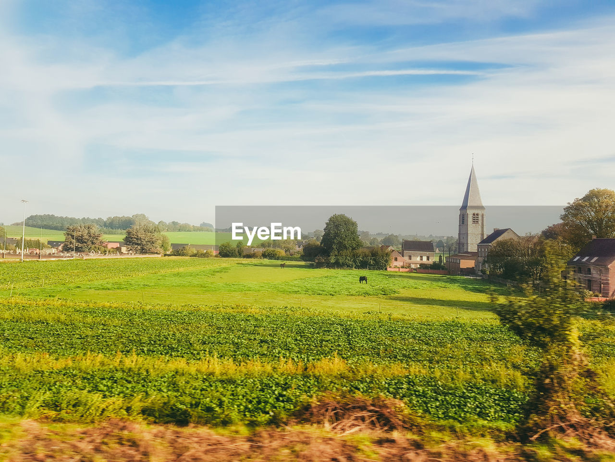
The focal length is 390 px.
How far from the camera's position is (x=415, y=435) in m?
8.60

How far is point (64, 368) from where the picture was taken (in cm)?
1380

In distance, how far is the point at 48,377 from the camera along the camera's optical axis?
12375 millimetres

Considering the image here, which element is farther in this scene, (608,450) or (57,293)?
(57,293)

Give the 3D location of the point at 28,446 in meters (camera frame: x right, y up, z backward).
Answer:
(-5.07, -3.91, -7.08)

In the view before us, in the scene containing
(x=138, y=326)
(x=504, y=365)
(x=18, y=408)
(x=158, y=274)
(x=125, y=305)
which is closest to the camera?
(x=18, y=408)

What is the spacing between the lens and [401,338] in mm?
22609

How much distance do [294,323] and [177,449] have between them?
62.8 ft

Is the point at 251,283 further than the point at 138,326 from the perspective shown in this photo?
Yes

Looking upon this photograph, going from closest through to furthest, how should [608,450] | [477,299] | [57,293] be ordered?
[608,450], [57,293], [477,299]

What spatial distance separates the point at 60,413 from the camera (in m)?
9.41

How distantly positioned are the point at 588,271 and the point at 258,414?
56.7 metres

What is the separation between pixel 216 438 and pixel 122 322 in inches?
766

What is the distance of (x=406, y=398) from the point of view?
11.6m

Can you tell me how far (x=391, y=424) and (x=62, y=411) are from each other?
7.96 meters

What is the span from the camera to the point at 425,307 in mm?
38156

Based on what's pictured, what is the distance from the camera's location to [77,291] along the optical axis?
134 feet

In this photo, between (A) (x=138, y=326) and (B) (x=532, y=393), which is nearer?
(B) (x=532, y=393)

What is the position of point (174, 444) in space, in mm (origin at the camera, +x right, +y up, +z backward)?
(-2538, -4066, -7430)

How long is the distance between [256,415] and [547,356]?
7.07m

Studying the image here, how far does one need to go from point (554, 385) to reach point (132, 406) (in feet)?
33.1

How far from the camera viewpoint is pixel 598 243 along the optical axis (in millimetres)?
52375

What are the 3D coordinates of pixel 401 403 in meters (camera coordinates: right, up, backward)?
(2.54, -4.63, -10.49)
